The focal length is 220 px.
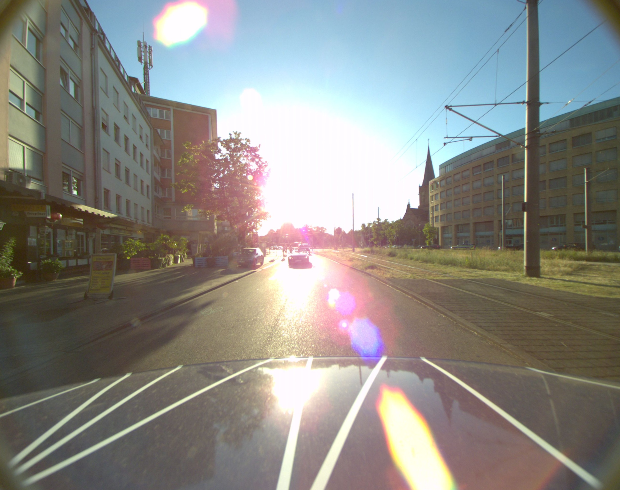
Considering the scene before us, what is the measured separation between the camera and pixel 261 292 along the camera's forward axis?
8.11 m

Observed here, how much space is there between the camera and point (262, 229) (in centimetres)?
3857

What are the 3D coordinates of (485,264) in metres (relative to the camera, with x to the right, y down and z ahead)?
(10.04, 0.97, 12.52)

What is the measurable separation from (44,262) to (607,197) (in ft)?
229

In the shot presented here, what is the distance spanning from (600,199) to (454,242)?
26.3 m

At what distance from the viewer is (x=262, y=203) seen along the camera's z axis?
22.7 m

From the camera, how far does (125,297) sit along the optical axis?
7626mm

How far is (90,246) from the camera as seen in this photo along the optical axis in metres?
14.2

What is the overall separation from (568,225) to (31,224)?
68.4 m

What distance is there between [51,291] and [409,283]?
46.5ft

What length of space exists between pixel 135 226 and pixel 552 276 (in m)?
29.1

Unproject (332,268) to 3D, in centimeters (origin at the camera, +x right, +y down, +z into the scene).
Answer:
(148, 151, 1545)

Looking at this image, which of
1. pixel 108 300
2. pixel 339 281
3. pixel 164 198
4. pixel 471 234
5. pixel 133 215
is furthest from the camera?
pixel 471 234

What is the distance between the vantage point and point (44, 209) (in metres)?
9.17

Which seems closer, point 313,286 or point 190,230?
point 313,286

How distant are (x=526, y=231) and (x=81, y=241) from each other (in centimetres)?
2402

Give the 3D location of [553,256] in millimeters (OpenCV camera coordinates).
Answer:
(19221, 708, 17245)

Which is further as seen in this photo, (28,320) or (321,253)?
(321,253)

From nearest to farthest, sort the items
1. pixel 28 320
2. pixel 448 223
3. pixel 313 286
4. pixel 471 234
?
pixel 28 320 < pixel 313 286 < pixel 471 234 < pixel 448 223

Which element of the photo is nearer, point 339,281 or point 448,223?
point 339,281

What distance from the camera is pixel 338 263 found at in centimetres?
1799

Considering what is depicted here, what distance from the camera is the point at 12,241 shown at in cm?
830

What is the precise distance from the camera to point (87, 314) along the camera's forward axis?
18.4ft
